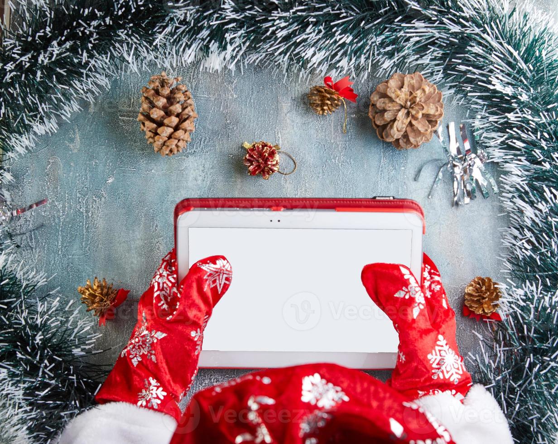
Could you tell me how far apart the white tablet at pixel [299, 276] and the large pine cone at pixel [166, 114] really are? Use a full sentence. The white tablet at pixel [299, 276] and the large pine cone at pixel [166, 114] sit about 22.1 centimeters from each other.
What's the camera's distance to the red glove at pixel [167, 336]? Use a full sentence. From the lens, the red glove at pixel [167, 336] is about 56.2 centimeters away.
the depth at the large pine cone at pixel [166, 114]? Use a full sentence. The estimated depth of the large pine cone at pixel [166, 114] from the camera is 60.0 centimeters.
How far back from the lens is the white tablet? Use a full sentence. In this image, the depth of the white tablet is roughly 58.7 centimeters.
